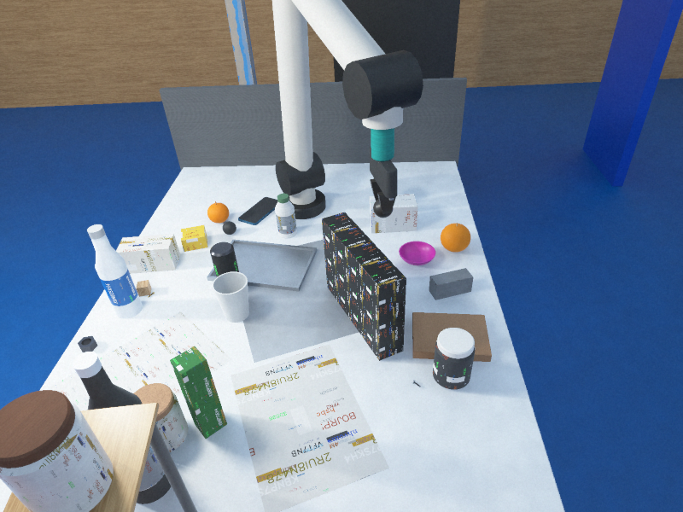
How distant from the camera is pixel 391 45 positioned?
2265 millimetres

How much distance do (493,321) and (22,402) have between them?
87.5 cm

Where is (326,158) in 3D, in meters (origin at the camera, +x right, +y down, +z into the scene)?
(-0.052, -0.337, 1.688)

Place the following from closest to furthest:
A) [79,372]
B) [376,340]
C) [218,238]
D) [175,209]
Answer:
[79,372], [376,340], [218,238], [175,209]

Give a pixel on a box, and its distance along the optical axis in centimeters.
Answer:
[399,217], 132.3 centimeters

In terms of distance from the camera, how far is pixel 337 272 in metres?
1.07

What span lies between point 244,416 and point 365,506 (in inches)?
10.84

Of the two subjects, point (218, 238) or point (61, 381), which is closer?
point (61, 381)

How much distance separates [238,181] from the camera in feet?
5.35

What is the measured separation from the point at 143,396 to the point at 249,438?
0.645 ft

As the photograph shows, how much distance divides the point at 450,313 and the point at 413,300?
100mm

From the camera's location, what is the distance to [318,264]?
1252 millimetres

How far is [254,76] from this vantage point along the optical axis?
2136 mm

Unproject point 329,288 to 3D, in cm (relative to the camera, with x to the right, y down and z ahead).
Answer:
(-2.7, 7.6, 116.2)

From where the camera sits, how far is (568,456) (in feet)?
4.89

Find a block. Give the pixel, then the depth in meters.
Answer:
[143, 288], 1.174 meters

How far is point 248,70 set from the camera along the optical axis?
6.831 ft

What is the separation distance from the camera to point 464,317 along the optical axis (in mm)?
1051

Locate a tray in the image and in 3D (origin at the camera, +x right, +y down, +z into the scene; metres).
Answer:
(271, 264), at (-0.179, 0.021, 1.259)

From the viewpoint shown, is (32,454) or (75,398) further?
(75,398)

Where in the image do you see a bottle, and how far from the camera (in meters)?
[114,276], 1.055 meters
